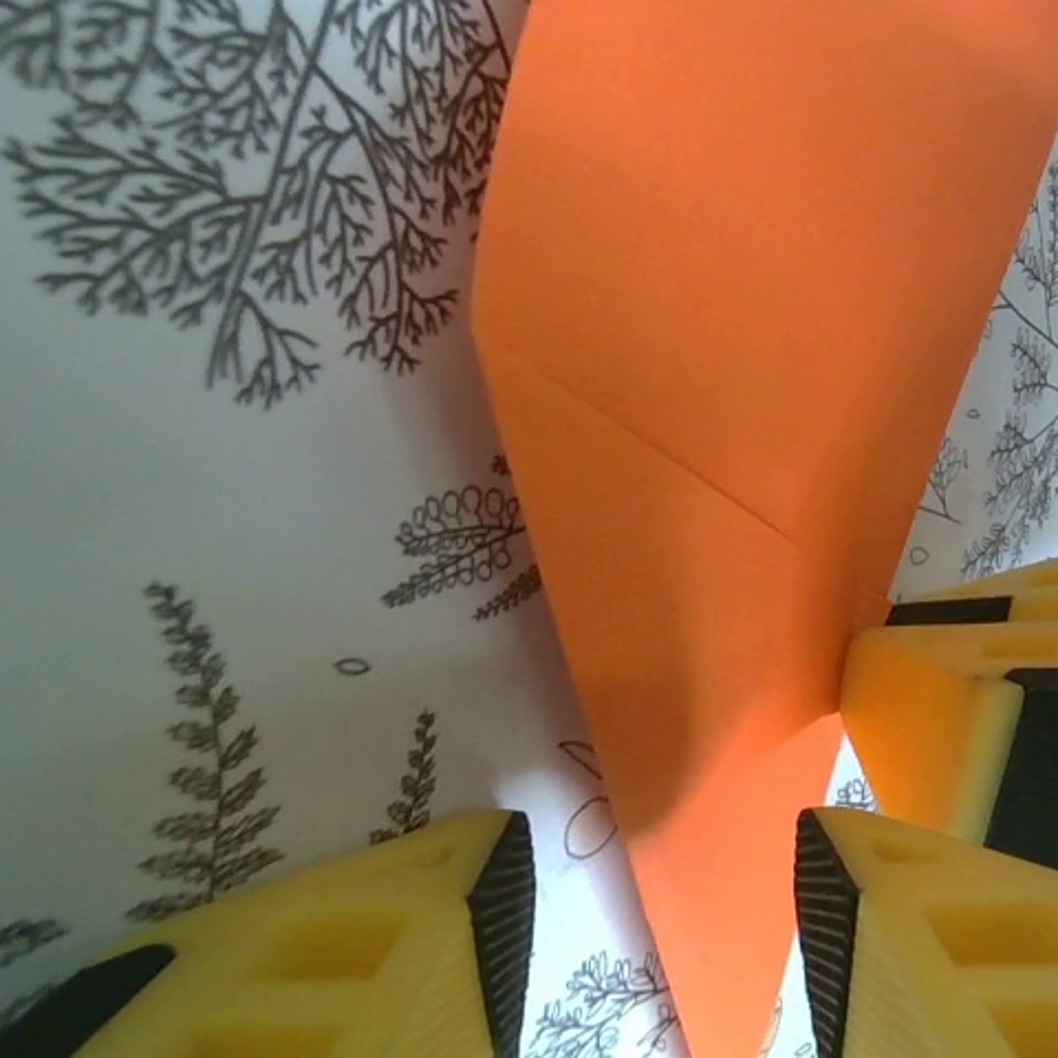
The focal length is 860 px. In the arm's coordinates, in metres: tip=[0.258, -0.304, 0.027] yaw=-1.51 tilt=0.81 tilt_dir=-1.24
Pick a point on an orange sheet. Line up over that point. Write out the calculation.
Orange sheet: pixel (757, 203)
Going straight down, the gripper lands at: (586, 798)
Error right in the image ≈ 0.021 m
Error up in the image ≈ 0.068 m
Image right, in the arm's axes = (cos(yaw), sin(yaw)) = (cos(-1.51), sin(-1.51)) = (0.061, -0.998)
Image up, in the arm's axes = (-sin(yaw), cos(yaw)) = (0.998, 0.061)
Move = error right × image right + error up × image up = 0.021 × (0.061, -0.998) + 0.068 × (0.998, 0.061) = (0.069, -0.017) m
Goal = tip + move = (0.258, -0.304) + (0.069, -0.017) = (0.327, -0.321) m
Length of the move = √(0.069² + (-0.017)²) = 0.071 m
Lined up before the move (within 0.02 m)? 0.071 ≥ 0.02, so no
